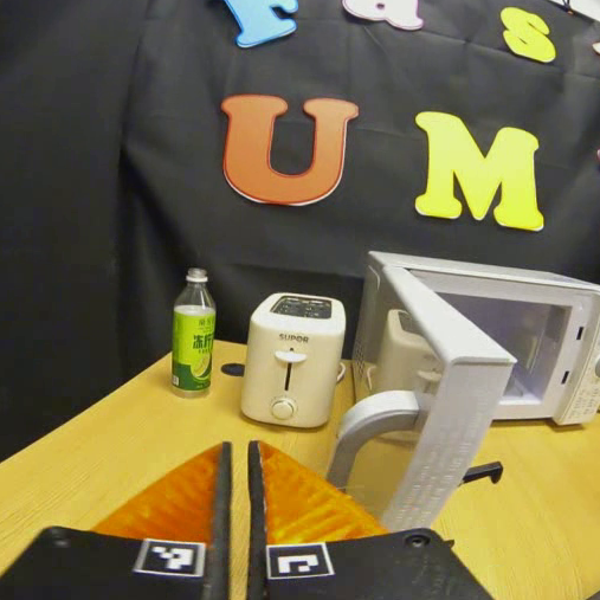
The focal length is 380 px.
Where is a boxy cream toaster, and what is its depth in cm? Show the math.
Pixel: (294, 346)
Endpoints: (248, 354), (338, 365)
Apparent size = sqrt((338 - 248)^2 + (365 - 354)^2) = 91 px
Physical size: about 11.1 cm
Distance = focal length * physical size / apparent size = 380 * 11.1 / 91 = 46.4 cm
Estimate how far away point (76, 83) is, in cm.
62.9
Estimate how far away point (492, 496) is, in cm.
27.4
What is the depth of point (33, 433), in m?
0.67
